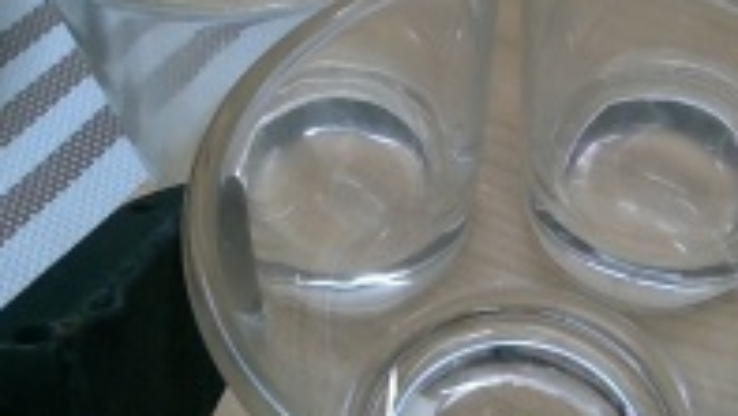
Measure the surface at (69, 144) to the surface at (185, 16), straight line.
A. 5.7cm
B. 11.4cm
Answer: B
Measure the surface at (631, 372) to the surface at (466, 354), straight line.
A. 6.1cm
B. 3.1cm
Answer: B
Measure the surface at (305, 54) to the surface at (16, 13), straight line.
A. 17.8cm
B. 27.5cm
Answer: A
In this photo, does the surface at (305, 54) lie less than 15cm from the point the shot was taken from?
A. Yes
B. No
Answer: A
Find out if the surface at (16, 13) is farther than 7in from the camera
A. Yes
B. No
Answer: A
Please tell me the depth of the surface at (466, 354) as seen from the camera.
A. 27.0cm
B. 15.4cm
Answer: B
